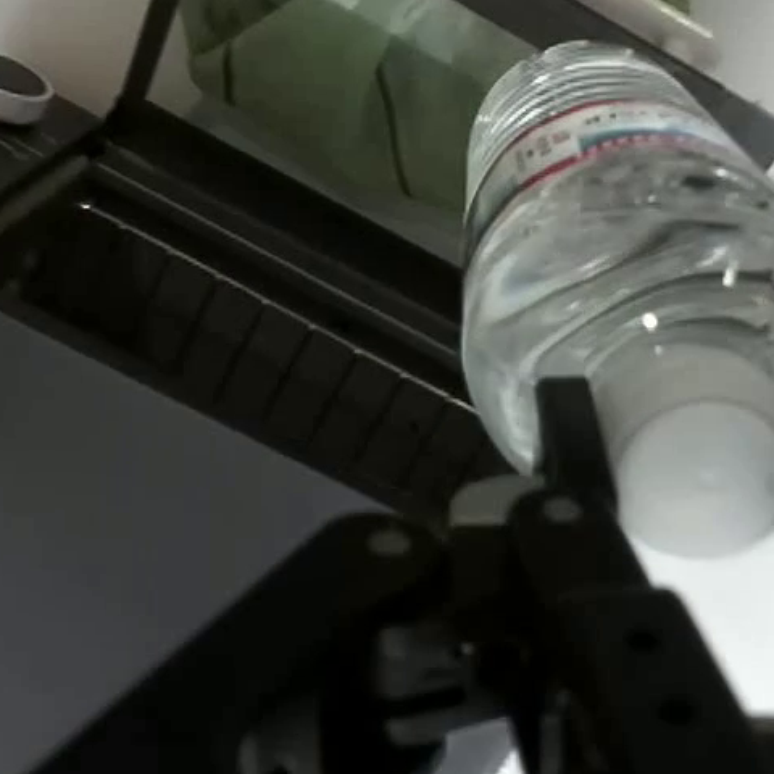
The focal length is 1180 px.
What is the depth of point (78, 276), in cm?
55.8
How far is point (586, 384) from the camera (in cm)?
16.1
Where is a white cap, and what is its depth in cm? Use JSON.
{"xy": [700, 429], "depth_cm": 15.6}
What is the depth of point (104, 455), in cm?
44.1
